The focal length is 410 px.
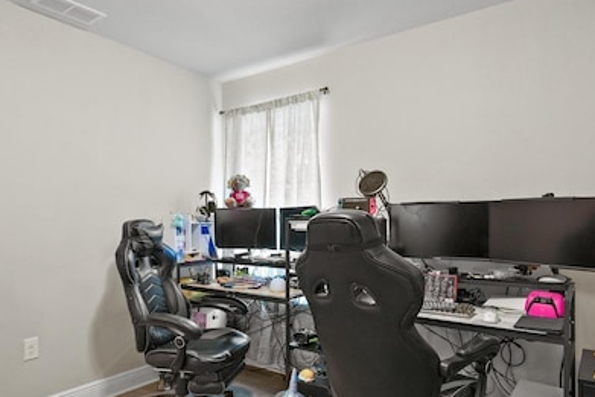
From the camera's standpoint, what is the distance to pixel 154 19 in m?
2.74

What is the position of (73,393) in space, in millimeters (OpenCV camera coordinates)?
(-1489, 1295, 2665)

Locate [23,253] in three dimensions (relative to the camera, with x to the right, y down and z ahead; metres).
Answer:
(-1.70, 0.34, 2.50)

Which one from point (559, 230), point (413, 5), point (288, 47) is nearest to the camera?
point (559, 230)

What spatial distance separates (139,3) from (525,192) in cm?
258

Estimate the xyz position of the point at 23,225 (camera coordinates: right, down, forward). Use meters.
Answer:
(-1.70, 0.17, 2.50)

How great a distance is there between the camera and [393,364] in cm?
150

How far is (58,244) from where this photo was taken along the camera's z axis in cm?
267

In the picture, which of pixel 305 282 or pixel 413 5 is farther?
pixel 413 5

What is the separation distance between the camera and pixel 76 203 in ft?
9.15

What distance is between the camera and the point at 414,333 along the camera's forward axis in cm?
148

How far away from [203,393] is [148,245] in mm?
956

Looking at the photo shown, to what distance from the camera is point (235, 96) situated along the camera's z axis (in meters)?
3.88

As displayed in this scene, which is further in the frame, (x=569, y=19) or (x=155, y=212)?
(x=155, y=212)

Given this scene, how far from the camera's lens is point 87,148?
9.42 ft

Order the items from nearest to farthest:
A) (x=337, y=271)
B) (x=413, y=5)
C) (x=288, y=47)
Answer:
(x=337, y=271)
(x=413, y=5)
(x=288, y=47)

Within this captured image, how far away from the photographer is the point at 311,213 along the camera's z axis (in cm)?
292

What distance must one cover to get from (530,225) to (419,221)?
585 mm

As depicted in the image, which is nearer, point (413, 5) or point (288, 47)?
point (413, 5)

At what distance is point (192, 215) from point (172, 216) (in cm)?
18

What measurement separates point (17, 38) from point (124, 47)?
0.75 m

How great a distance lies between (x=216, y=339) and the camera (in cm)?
250

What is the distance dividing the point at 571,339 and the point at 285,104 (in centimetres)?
255
